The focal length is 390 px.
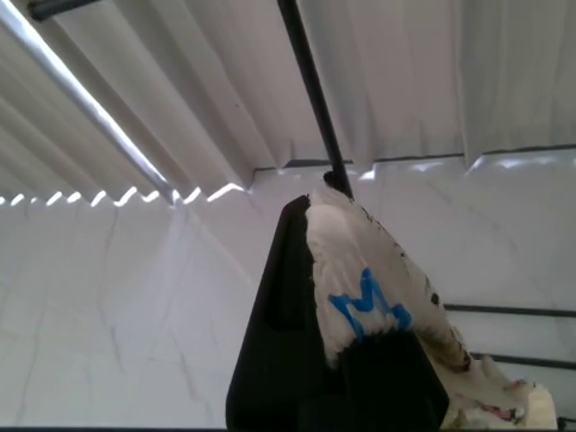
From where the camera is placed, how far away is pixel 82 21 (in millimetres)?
1179

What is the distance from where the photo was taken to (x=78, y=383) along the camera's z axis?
1.48m

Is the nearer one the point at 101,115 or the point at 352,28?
the point at 352,28

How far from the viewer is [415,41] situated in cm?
119.5

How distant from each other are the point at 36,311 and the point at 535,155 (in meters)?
2.21

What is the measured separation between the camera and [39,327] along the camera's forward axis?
171.4 cm

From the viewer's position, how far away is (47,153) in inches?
72.71

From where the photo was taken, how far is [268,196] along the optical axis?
1729mm

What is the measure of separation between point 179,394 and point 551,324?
118.6 cm

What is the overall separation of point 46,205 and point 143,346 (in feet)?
4.19

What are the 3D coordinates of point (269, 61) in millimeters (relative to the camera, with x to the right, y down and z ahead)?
(-65, -536, 1347)

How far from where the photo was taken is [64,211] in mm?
2149

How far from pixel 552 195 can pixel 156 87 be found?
1.42 metres

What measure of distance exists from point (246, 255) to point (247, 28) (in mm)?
840

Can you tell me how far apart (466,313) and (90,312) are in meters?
1.50

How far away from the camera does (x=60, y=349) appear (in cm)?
160.4

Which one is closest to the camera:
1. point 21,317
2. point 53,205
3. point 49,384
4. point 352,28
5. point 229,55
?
point 352,28

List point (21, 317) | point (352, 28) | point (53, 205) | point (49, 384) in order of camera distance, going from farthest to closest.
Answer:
point (53, 205)
point (21, 317)
point (49, 384)
point (352, 28)

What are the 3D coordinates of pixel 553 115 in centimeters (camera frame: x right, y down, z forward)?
(88.7, -33.5, 130.4)

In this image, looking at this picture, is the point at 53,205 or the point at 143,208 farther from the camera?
the point at 53,205

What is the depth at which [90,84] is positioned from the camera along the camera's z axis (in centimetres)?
136.0

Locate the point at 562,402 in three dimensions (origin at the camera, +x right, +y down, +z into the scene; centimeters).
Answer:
(68.9, 47.0, 97.8)

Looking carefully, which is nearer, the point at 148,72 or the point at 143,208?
the point at 148,72
